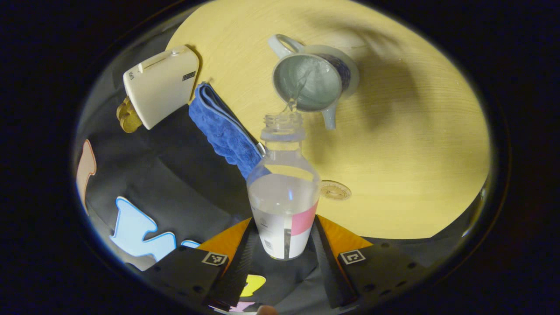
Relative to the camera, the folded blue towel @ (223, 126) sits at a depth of 31.8cm.
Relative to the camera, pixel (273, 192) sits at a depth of 9.3cm.
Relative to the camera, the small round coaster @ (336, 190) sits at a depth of 34.6cm.
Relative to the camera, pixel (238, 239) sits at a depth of 9.6cm.
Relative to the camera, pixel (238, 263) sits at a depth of 6.4cm.
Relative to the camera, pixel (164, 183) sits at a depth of 31.2cm.
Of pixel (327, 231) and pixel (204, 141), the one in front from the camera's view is pixel (327, 231).
